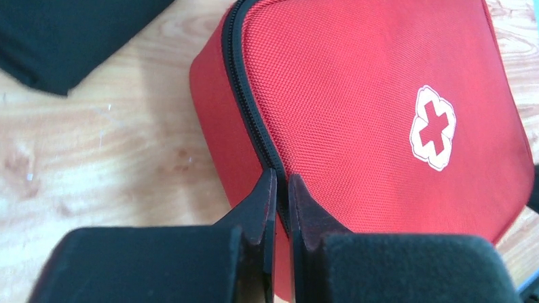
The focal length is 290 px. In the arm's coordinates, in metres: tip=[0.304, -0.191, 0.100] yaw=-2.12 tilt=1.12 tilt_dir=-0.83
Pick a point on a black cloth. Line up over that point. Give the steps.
Black cloth: at (66, 19)
Going straight down, the gripper lands at: (226, 182)
Error right in the image ≈ -0.109 m
Error up in the image ≈ 0.090 m
Image right, in the arm's axes = (cos(yaw), sin(yaw)) = (cos(-2.12), sin(-2.12)) = (-0.522, -0.853)
Image up, in the arm's axes = (-sin(yaw), cos(yaw)) = (0.853, -0.522)
Move = error right × image right + error up × image up = -0.109 × (-0.522, -0.853) + 0.090 × (0.853, -0.522) = (0.134, 0.046) m
Goal = tip + move = (0.304, -0.191) + (0.134, 0.046) = (0.438, -0.145) m
Length of the move = √(0.134² + 0.046²) = 0.142 m
Lined up already (within 0.02 m)? 0.142 ≥ 0.02, so no
